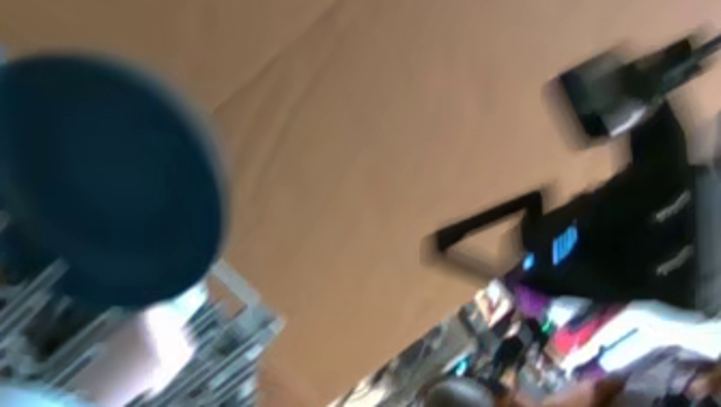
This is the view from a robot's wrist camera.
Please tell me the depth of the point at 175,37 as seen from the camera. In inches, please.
30.3 inches.
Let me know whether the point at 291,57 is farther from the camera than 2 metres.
No.
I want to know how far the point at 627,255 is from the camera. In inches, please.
12.8 inches.
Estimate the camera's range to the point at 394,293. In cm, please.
93.1 centimetres.
